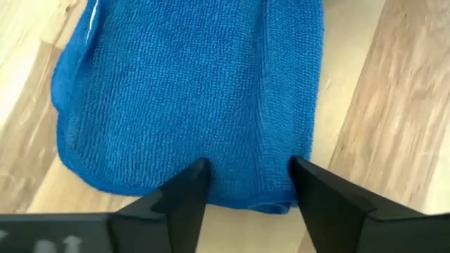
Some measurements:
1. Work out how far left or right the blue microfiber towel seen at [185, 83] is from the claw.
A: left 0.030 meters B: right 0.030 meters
A
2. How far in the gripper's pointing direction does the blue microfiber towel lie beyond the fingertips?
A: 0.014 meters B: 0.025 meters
A
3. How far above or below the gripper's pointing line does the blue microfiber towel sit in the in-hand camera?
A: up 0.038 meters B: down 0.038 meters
A
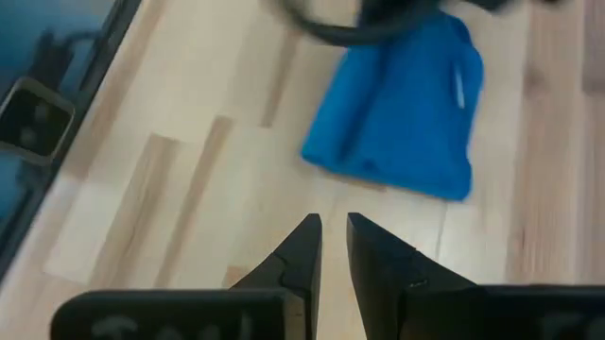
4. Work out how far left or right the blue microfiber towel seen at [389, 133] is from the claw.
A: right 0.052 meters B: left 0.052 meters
A
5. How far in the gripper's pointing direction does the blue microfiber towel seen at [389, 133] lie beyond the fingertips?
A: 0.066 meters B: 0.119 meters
B
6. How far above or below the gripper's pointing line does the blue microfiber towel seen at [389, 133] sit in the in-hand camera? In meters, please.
Up 0.004 meters
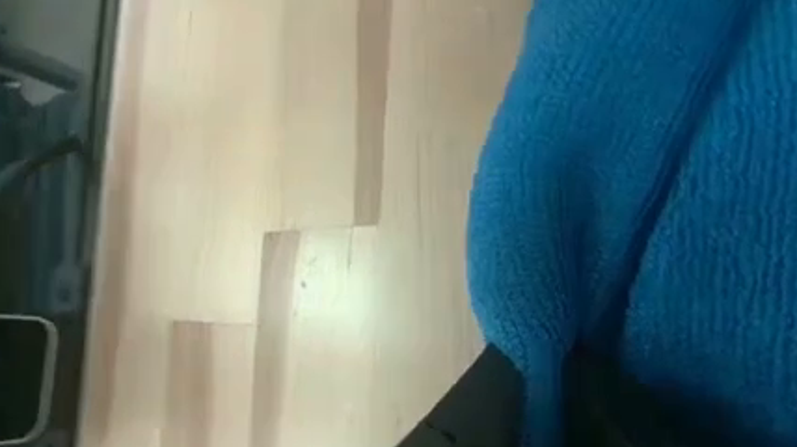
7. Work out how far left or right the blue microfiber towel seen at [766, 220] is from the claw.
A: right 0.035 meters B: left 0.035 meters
A
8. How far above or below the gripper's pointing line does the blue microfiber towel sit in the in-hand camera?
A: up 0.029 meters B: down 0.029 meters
A
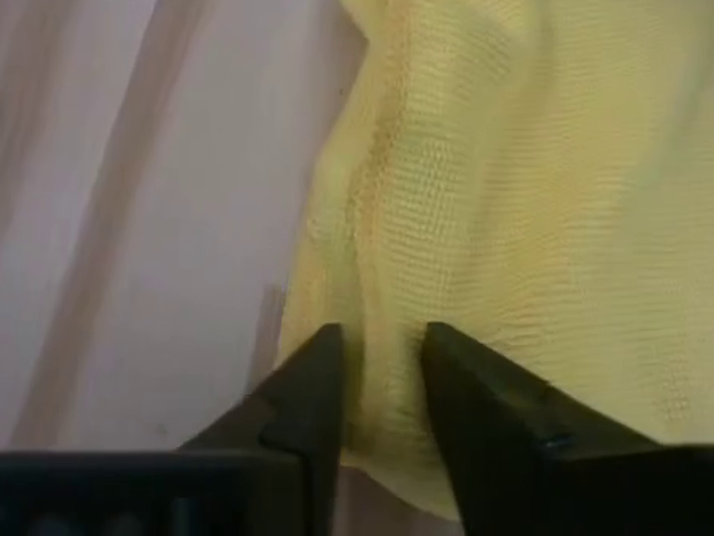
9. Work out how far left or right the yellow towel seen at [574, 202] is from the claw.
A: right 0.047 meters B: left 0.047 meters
A
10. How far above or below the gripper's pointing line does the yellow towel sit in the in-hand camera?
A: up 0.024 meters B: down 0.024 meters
A
